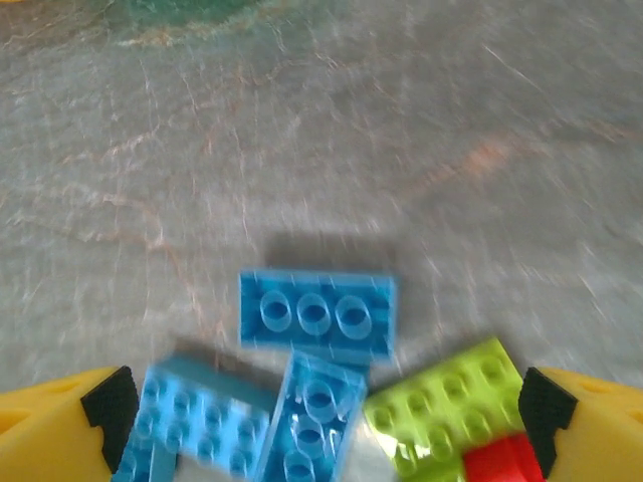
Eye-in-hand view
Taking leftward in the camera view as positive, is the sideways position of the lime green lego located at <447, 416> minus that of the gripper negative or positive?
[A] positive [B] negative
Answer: B
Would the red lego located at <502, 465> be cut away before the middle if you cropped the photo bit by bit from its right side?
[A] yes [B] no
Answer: A
